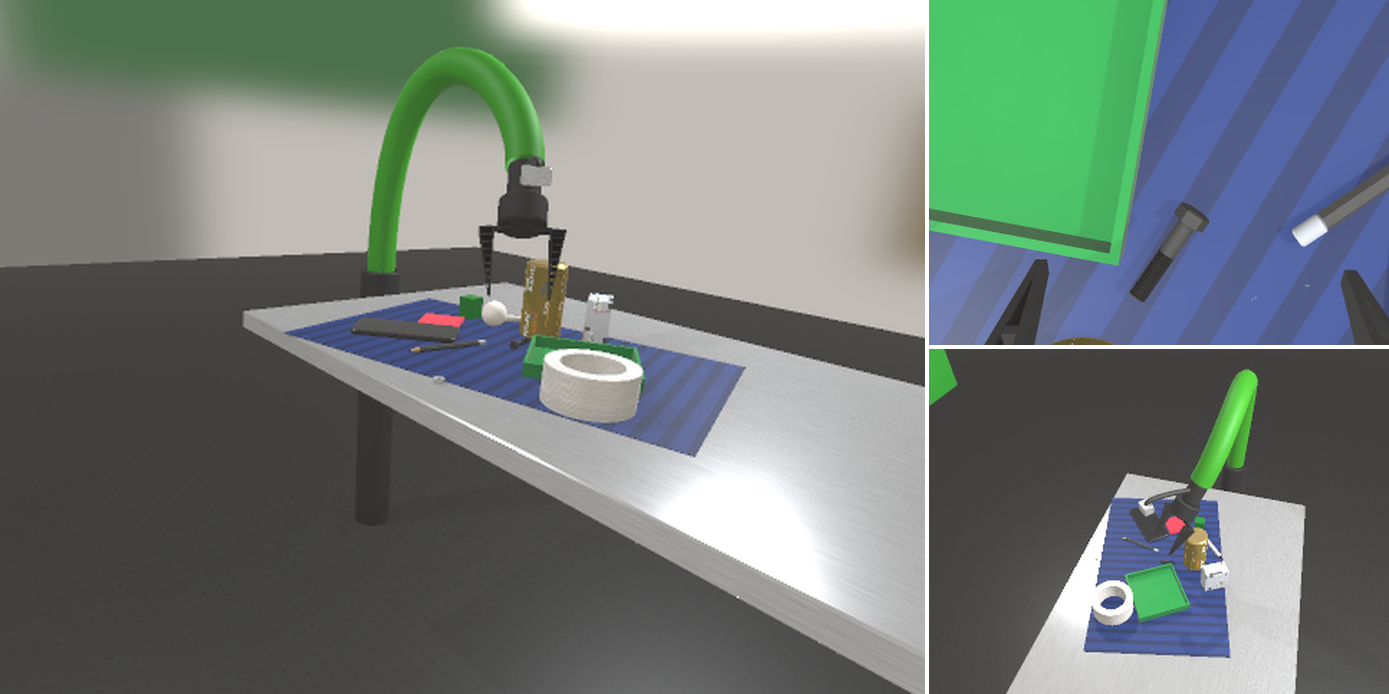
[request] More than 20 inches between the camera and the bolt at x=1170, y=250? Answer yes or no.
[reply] no
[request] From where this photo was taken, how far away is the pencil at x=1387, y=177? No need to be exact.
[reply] 9 inches.
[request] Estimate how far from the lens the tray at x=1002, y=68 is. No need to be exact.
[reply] It's about 9 inches away.
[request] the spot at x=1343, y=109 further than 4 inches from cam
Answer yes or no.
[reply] yes
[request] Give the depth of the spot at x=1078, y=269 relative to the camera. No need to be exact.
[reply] 10 inches.
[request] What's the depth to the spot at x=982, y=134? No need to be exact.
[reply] Approximately 9 inches.
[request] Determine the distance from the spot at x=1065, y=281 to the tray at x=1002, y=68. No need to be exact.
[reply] Somewhere around 4 inches.
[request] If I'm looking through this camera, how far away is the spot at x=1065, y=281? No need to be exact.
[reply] Approximately 10 inches.
